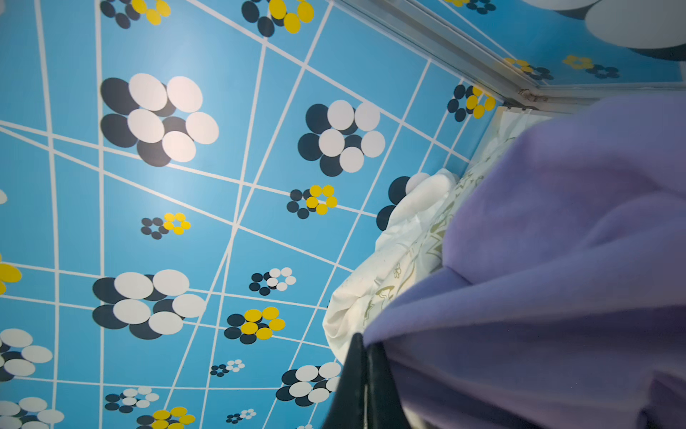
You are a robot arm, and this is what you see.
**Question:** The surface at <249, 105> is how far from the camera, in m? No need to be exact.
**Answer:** 0.33

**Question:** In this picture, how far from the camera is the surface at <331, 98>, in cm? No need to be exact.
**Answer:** 35

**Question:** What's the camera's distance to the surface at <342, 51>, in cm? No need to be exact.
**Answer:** 33

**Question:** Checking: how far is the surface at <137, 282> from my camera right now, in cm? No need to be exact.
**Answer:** 41

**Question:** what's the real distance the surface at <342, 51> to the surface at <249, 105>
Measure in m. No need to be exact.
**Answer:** 0.15

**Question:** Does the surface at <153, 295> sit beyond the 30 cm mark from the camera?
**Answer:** Yes.

